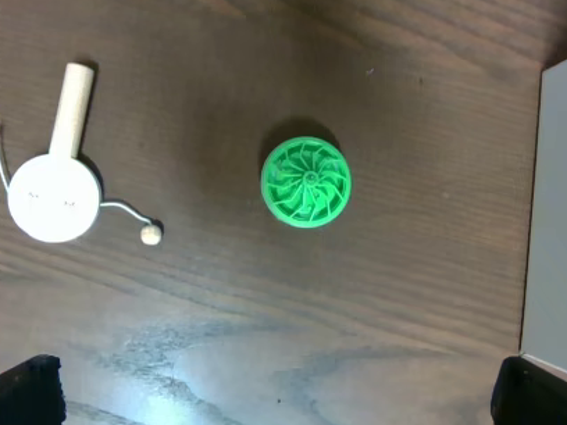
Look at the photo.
From the camera's viewpoint, would 'go left of the green spiral disc at (306, 177)' be a good hint for finding the little rattle drum at (53, 188)?
a: no
b: yes
b
Interpolating halfway from the little rattle drum at (53, 188) toward the green spiral disc at (306, 177), is the new point to the right or left of where you started?
a: left
b: right
b
